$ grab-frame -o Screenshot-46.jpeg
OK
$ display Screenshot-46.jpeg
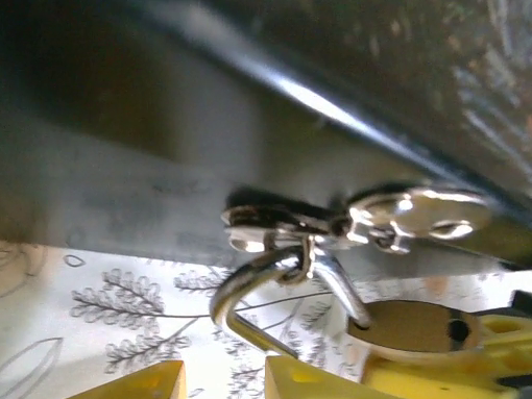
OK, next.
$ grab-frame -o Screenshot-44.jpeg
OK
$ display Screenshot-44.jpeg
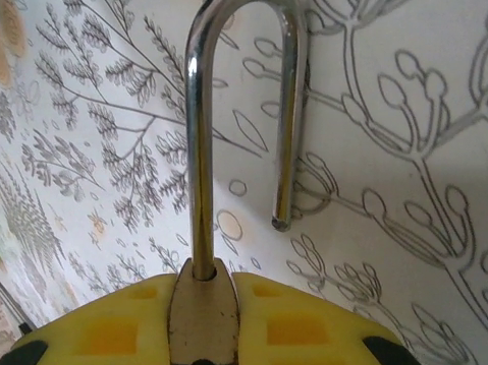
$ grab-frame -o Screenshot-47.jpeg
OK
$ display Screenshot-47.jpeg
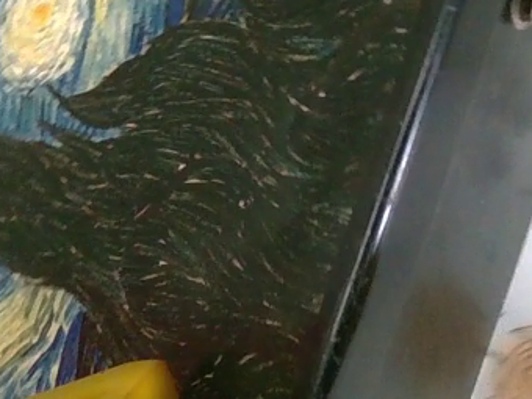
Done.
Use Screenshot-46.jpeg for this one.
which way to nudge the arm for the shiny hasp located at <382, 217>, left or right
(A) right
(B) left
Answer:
(A)
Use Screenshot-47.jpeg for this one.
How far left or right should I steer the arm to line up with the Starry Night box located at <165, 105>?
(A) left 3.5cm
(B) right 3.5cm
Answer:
(A)
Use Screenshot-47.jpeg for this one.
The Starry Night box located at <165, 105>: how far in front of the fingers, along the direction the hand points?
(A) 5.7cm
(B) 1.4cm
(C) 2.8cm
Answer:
(C)
